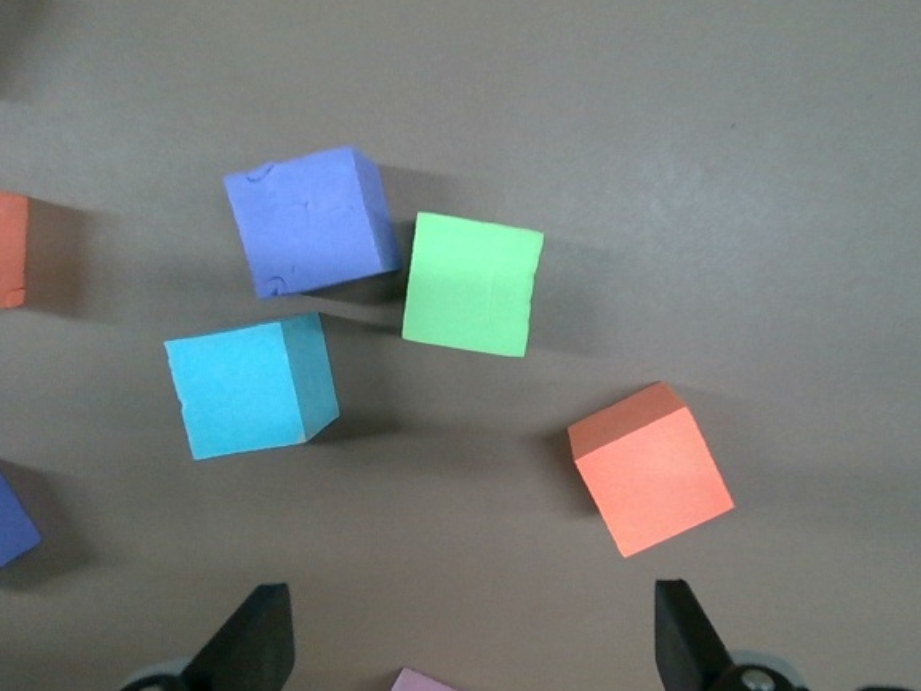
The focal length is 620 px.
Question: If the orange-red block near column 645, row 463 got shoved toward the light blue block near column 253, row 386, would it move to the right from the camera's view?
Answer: no

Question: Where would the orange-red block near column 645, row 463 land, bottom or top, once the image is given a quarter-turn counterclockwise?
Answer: top

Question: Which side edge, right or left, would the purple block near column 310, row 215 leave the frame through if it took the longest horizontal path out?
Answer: right

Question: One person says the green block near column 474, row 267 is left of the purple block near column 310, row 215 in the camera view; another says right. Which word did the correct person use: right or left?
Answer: right

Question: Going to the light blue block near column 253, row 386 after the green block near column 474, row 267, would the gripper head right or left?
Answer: left

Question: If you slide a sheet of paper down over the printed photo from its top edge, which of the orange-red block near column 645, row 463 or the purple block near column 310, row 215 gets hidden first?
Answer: the purple block

